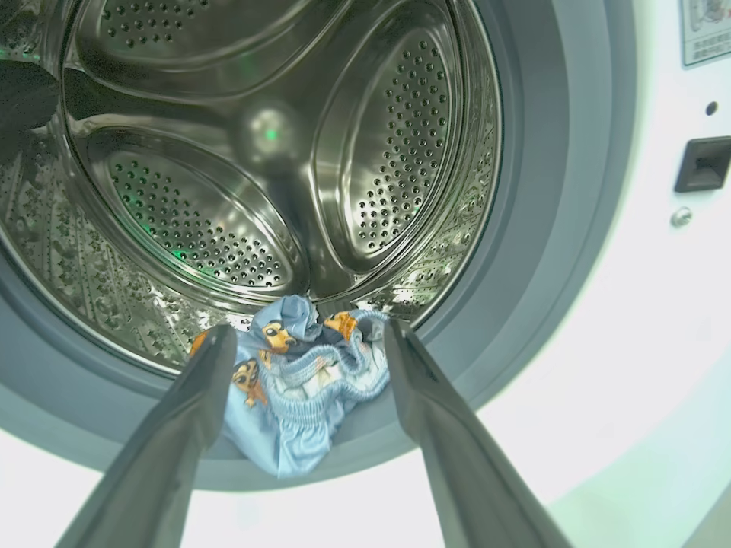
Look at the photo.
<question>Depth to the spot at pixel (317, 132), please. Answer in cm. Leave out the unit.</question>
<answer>43.2</answer>
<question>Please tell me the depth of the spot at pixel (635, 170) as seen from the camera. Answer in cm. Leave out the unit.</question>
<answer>15.9</answer>
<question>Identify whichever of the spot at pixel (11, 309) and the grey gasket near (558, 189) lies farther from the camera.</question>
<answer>spot at pixel (11, 309)</answer>
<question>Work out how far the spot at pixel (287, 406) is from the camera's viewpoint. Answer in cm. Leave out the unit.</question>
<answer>20.3</answer>
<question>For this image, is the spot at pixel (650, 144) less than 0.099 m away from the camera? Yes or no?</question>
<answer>no</answer>
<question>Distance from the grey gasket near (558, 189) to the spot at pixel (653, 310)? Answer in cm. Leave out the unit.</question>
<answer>8.6</answer>
